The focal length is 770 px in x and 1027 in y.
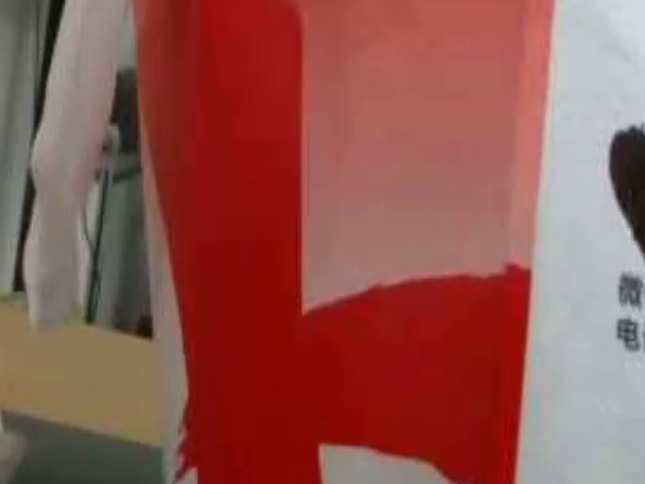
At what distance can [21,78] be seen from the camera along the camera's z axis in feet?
3.863

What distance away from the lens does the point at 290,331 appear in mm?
171

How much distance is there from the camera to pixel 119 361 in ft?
2.235

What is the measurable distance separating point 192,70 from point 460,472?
0.296 feet

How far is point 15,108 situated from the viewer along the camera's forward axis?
1164 millimetres

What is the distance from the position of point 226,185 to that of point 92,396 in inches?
17.46

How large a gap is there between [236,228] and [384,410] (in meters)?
0.045

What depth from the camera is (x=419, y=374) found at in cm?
15.7

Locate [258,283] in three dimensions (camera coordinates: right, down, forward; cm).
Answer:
(-1.5, 0.7, 17.4)

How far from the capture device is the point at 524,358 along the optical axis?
151 mm

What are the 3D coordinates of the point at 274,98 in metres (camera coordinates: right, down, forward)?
(-0.011, -0.024, 0.170)

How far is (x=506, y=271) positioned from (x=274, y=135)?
0.175 feet

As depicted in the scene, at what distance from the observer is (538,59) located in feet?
0.510

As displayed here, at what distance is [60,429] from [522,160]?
42.0cm

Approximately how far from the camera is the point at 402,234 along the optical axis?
0.522 ft

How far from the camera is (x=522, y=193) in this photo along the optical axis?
153 mm

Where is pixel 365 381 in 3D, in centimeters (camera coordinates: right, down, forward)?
(0.8, 2.1, 16.2)
